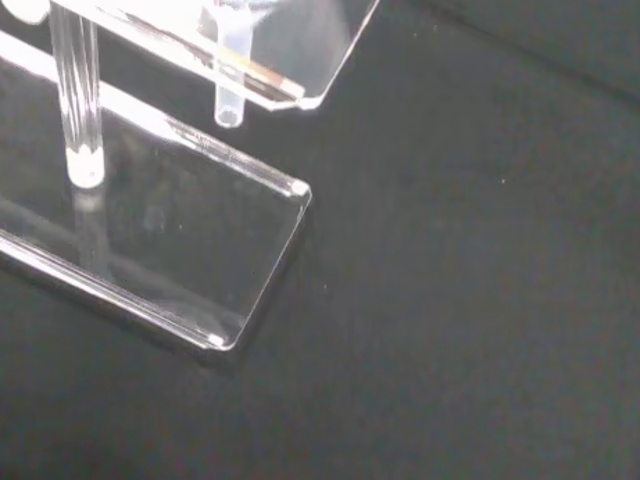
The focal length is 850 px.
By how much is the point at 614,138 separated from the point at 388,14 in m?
0.148

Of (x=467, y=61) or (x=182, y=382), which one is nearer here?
(x=182, y=382)

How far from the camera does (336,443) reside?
1.251 feet

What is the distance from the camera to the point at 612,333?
0.435m

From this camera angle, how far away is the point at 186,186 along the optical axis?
41.7 cm

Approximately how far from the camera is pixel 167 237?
15.90 inches

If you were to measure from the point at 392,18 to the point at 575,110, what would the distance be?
119 mm

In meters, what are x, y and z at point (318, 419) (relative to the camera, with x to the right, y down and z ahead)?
(-0.001, 0.081, 0.384)

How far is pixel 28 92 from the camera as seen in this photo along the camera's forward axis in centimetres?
42.0

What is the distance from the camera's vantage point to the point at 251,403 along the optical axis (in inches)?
14.99

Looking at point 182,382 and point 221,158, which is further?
point 221,158

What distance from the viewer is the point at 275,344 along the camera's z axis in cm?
39.4

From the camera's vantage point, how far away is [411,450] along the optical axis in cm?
38.7

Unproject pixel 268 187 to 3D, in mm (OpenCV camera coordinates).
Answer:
(-26, -26, 427)

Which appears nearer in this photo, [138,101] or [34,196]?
[34,196]

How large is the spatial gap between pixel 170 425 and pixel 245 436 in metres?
0.033

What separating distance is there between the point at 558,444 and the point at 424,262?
4.20 inches

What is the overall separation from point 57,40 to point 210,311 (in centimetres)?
14.2

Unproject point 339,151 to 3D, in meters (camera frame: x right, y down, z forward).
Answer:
(0.010, -0.047, 0.445)

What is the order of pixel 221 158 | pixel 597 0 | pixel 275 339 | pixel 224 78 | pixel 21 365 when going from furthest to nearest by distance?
pixel 597 0 → pixel 221 158 → pixel 275 339 → pixel 21 365 → pixel 224 78

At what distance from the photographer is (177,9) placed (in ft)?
0.776

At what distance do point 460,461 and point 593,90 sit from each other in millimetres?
240

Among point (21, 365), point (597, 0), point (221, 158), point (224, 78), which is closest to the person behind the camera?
point (224, 78)
